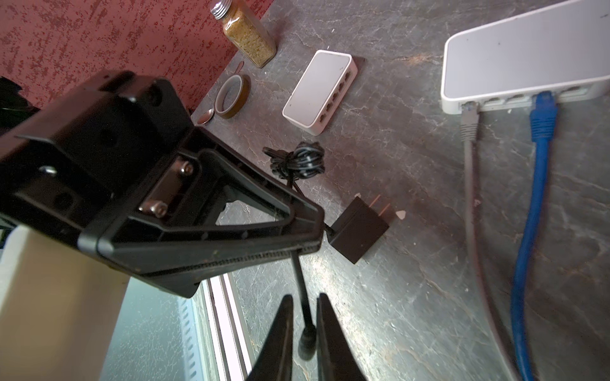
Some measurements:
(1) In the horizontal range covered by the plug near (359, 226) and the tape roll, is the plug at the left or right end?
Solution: right
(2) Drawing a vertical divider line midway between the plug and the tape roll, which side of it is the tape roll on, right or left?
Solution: left
